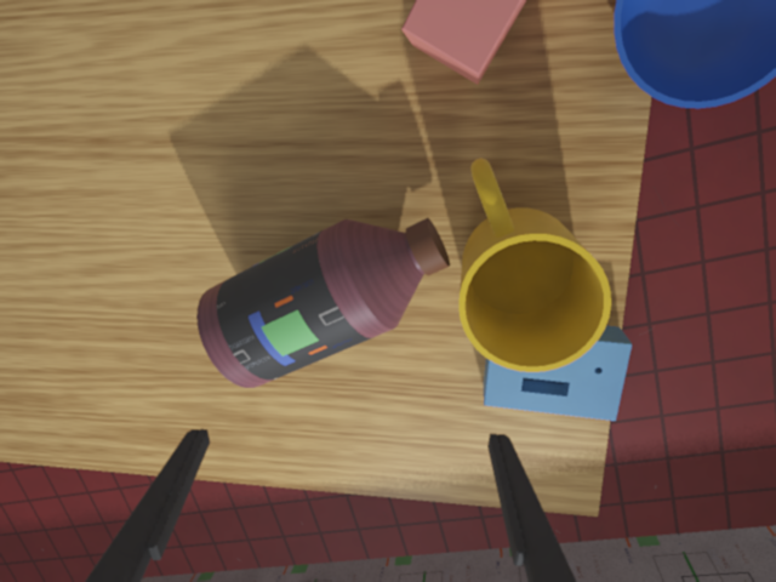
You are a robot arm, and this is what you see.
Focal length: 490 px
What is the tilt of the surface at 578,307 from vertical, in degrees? 0 degrees
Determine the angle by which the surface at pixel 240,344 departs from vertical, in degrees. 89 degrees
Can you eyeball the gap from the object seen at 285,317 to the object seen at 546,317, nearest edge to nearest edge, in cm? 0.6cm
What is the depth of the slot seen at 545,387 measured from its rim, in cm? 1.5cm
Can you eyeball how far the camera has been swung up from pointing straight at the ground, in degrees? 20 degrees
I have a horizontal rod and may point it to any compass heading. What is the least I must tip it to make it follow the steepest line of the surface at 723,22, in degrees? 0 degrees
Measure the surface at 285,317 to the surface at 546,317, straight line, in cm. 15.3cm
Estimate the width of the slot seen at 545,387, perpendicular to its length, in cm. 1.0cm
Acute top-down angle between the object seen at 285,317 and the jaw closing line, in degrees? 29 degrees
